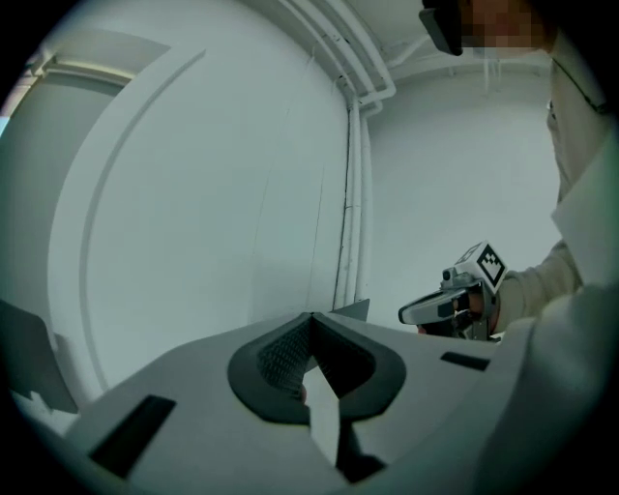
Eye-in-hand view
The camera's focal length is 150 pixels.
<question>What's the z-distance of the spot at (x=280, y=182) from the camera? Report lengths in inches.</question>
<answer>20.6 in</answer>
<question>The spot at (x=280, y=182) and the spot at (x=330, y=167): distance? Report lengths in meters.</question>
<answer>0.427 m</answer>
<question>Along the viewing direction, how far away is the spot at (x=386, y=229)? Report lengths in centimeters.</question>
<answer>100.6 cm</answer>
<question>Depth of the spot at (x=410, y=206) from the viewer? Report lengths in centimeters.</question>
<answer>92.7 cm</answer>
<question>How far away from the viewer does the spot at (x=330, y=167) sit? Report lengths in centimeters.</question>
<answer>80.4 cm</answer>
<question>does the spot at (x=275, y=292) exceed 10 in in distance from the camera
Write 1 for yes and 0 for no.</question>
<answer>1</answer>
